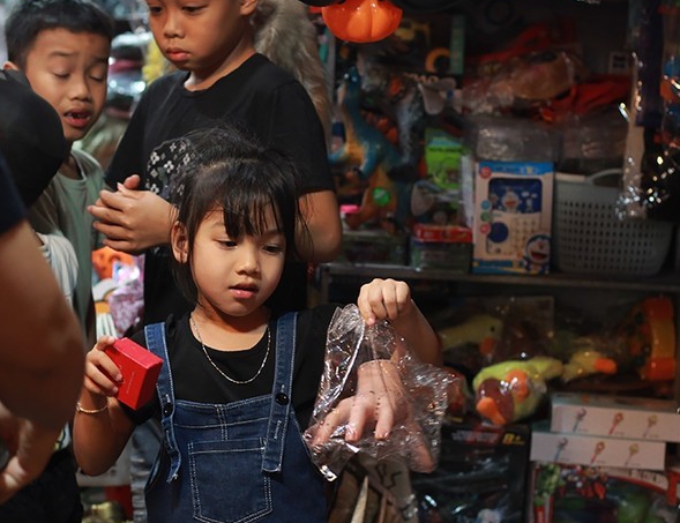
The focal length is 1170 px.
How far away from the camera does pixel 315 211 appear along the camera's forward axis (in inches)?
85.7

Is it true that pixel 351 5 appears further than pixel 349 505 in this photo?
No

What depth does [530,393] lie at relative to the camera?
3.17m

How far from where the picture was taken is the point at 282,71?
2.34m

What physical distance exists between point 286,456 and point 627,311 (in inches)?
68.2

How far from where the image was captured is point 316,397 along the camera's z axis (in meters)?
1.99

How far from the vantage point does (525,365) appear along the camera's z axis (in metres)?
3.20

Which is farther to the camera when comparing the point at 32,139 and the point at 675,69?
the point at 675,69

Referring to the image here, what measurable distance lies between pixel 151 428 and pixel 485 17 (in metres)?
1.58

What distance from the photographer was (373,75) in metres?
3.44

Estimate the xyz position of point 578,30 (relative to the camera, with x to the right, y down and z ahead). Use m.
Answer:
(0.71, -0.69, 3.51)

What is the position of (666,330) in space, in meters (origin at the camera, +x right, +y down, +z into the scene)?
(0.90, 0.19, 3.22)

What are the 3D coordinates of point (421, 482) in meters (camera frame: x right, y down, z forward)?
(0.23, 0.62, 3.27)

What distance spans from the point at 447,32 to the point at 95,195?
1267 millimetres

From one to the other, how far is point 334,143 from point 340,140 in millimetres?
20

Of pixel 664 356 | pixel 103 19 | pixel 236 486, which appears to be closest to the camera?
pixel 236 486

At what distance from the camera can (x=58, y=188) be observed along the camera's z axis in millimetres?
2572

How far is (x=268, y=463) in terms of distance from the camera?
1.95 metres

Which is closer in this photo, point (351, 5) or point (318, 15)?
point (351, 5)

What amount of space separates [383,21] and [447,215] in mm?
1205

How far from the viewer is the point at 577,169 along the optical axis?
3.28 meters

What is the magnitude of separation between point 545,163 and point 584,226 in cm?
21

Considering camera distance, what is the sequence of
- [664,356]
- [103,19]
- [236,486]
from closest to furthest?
[236,486] → [103,19] → [664,356]
